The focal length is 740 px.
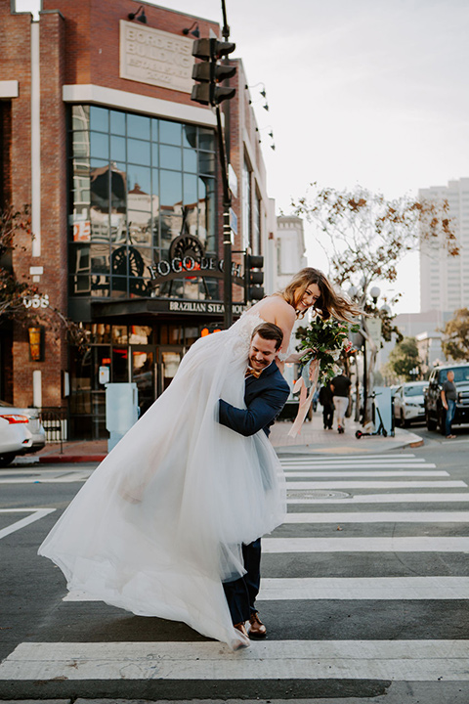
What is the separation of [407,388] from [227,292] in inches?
609

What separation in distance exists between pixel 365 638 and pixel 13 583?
2.95 metres

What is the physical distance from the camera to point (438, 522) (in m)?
7.95

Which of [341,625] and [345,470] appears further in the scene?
[345,470]

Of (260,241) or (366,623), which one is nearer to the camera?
(366,623)

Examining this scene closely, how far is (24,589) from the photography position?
572cm

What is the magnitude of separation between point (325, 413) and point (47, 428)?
30.9 ft

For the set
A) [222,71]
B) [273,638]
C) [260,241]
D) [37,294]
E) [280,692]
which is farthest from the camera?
[260,241]

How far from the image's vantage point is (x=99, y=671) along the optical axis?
394cm

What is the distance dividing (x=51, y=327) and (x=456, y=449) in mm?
12314

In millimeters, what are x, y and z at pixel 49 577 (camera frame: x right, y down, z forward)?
(-1521, 1850, 6090)

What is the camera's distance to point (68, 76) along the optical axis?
76.9 ft

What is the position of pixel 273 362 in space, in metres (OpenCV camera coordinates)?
(0.23, 0.06, 4.48)

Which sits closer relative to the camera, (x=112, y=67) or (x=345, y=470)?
(x=345, y=470)

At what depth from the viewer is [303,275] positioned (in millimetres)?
4805

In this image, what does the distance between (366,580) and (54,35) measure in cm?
2168

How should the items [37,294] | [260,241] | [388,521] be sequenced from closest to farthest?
[388,521] < [37,294] < [260,241]

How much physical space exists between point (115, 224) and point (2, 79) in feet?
18.3

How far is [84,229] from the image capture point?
23.5 m

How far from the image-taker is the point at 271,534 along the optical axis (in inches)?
298

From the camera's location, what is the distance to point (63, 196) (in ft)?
76.1

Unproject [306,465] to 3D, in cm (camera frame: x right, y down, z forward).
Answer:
(132, 209, 1361)

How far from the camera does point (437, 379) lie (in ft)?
75.8
